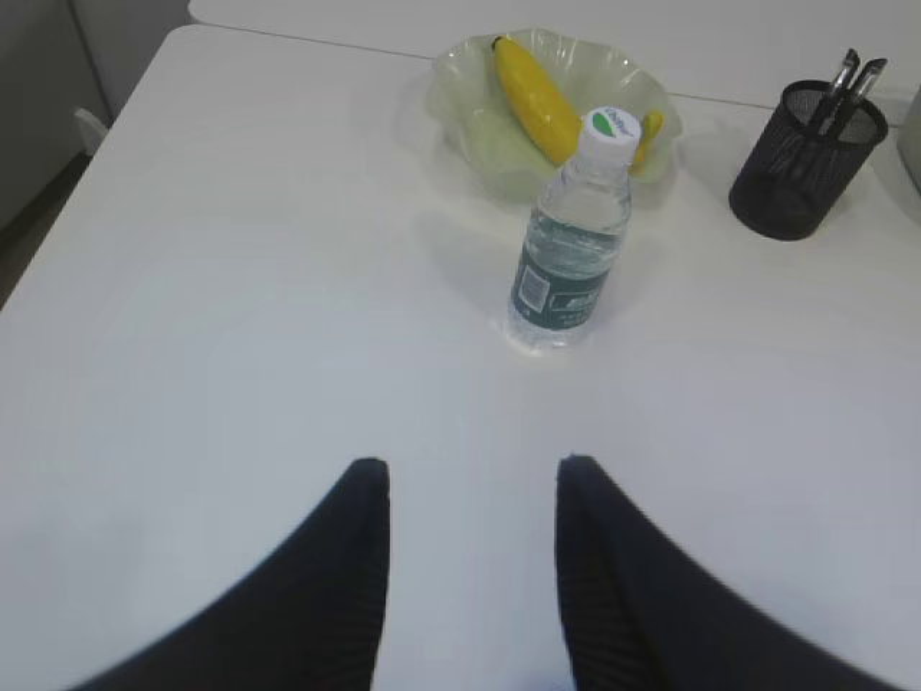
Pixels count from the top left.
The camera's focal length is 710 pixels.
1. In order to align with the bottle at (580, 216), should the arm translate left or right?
right
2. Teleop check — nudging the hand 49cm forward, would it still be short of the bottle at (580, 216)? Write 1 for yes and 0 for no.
0
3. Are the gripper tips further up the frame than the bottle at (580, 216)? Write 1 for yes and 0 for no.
0
